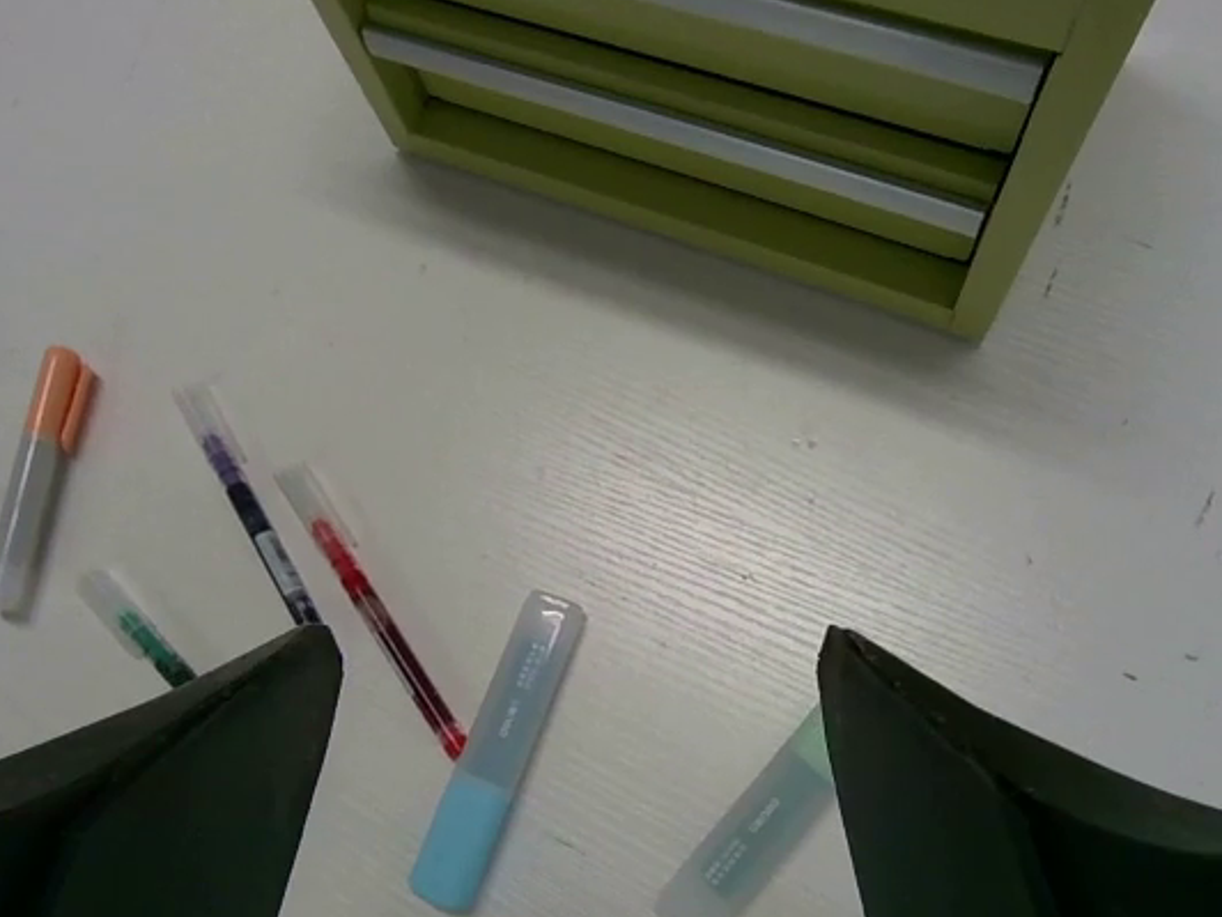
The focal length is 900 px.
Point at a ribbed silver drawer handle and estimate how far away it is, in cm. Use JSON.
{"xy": [949, 212], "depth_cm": 29.1}
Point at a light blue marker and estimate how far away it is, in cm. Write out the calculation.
Position in the image: (460, 844)
Opposite edges: (435, 906), (556, 598)
Apparent size = sqrt((556 - 435)^2 + (906 - 598)^2) = 331 px
Actual size: about 11.9 cm
Depth = focal length * actual size / apparent size = 900 * 11.9 / 331 = 32.4 cm
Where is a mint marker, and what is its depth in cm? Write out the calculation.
Position in the image: (731, 867)
Opposite edges: (730, 807), (786, 854)
Apparent size = sqrt((786 - 730)^2 + (854 - 807)^2) = 73 px
Actual size: about 2.5 cm
Depth = focal length * actual size / apparent size = 900 * 2.5 / 73 = 30.8 cm
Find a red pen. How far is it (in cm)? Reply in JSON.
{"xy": [302, 486], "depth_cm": 37.7}
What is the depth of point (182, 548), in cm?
38.1
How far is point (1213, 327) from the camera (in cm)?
34.2
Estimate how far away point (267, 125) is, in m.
0.431
